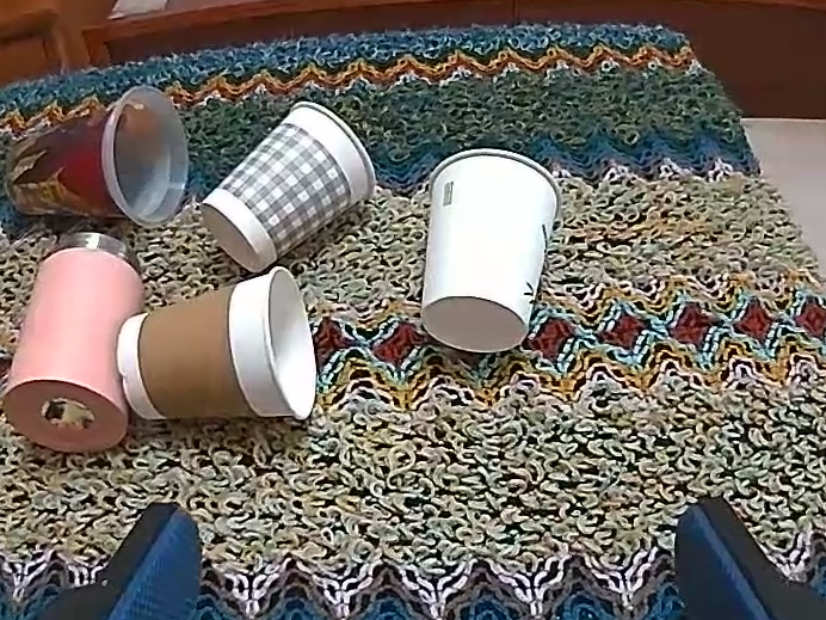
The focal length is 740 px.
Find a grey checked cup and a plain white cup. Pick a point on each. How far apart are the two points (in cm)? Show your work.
Grey checked cup: at (290, 184), depth ≈ 39.1 cm
Plain white cup: at (487, 250), depth ≈ 34.9 cm
Offset in the image plane ≈ 11.1 cm
Depth offset = 39.1 − 34.9 = 4.2 cm
Straight-line distance = √(offset in the image plane² + depth offset²) = √(11.1² + 4.2²) = 11.9 cm
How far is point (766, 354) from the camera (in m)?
0.372
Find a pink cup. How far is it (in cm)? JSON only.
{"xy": [75, 349], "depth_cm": 31.6}
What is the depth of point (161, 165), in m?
0.461
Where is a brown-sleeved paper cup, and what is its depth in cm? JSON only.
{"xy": [222, 349], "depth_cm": 31.6}
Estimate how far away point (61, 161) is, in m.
0.412
